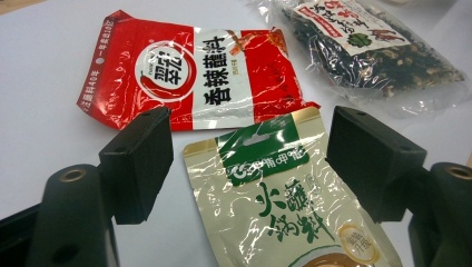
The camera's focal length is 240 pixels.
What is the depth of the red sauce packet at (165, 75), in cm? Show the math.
Actual size: about 20.7 cm
Opposite edges: (90, 66), (299, 91)
Size in the image = sqrt((299 - 90)^2 + (91 - 66)^2) = 210 px
Depth = focal length * actual size / size in the image = 240 * 20.7 / 210 = 23.7 cm
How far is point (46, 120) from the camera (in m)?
0.221
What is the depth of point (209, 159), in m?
0.207
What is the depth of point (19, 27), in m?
0.291
